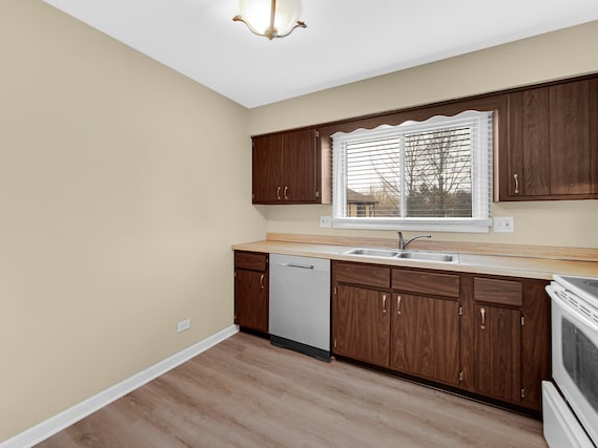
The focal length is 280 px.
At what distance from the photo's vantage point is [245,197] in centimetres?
318

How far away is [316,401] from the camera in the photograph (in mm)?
1957

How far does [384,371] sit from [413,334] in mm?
433

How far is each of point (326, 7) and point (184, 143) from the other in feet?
4.85

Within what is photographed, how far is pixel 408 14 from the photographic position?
1.78 metres

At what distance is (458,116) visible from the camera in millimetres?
2486

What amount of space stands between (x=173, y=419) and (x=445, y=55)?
3.21 metres

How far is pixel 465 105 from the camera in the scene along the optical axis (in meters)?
2.29

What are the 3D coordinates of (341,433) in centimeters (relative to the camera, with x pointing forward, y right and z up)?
(168, 24, -123)

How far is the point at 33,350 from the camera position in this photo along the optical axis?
1522 mm

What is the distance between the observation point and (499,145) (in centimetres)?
218

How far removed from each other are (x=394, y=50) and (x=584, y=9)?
107 centimetres

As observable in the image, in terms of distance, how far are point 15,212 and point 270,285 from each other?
6.34 feet

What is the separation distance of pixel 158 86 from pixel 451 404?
124 inches

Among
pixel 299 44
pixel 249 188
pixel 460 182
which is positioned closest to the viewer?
pixel 299 44

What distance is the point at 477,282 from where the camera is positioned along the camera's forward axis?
1.91m

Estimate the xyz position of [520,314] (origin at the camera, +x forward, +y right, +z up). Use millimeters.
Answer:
(1807, 1349, -552)

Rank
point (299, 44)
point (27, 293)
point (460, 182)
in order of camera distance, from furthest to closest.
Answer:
point (460, 182)
point (299, 44)
point (27, 293)

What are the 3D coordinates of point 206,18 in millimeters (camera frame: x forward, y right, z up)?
(1758, -586, 1298)

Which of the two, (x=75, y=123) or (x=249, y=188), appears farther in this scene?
(x=249, y=188)

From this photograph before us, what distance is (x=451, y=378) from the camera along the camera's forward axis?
79.2 inches

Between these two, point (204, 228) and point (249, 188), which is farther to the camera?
point (249, 188)
